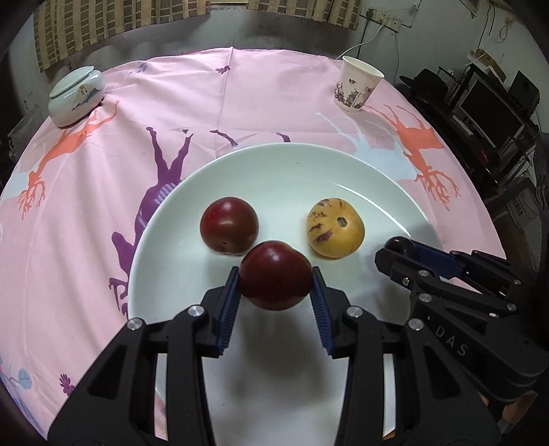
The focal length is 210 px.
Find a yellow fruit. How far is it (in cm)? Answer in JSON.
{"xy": [335, 228], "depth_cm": 14.2}
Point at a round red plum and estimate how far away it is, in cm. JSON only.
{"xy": [275, 279], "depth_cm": 9.9}
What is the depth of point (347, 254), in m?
0.147
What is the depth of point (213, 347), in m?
0.062
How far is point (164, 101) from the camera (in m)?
0.258
